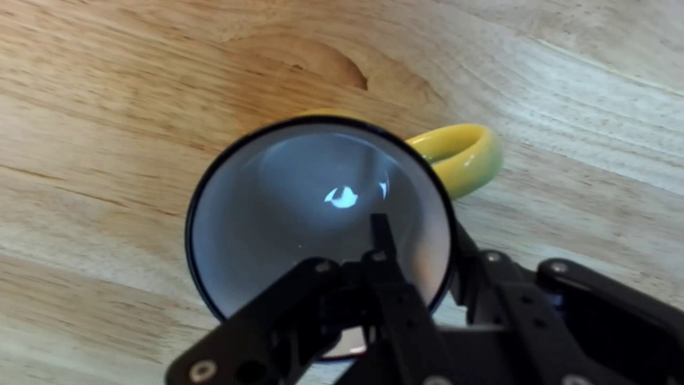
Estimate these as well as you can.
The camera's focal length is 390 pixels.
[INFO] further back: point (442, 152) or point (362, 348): point (442, 152)
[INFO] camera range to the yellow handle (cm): 15.0
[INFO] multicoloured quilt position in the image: not found
